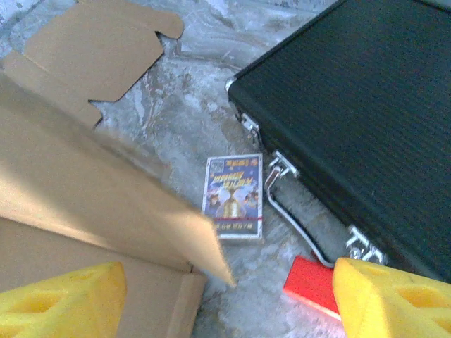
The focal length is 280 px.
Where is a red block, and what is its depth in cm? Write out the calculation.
Position in the image: (309, 281)
Endpoints: (309, 305), (327, 268)
Apparent size = √((327 − 309)² + (305 − 268)²) = 41 px
True size ≈ 3.1 cm
Distance = focal length × true size / apparent size = 280 × 3.1 / 41 = 21.2 cm
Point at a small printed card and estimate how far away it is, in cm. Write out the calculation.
Position in the image: (234, 188)
Endpoints: (232, 155), (232, 239)
Apparent size = 239 − 155 = 84 px
True size ≈ 8.7 cm
Distance = focal length × true size / apparent size = 280 × 8.7 / 84 = 29.0 cm
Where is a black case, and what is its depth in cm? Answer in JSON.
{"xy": [349, 96], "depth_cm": 23.0}
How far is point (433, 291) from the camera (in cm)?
6.9
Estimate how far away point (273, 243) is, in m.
0.257
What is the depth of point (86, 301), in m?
0.070
